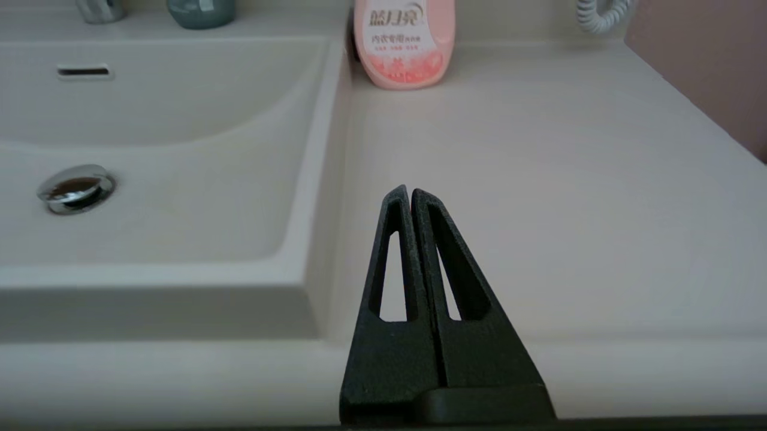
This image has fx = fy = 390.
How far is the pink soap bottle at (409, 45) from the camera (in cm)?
41.0
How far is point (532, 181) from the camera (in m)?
0.329
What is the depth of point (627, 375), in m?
0.215
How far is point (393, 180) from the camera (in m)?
0.333
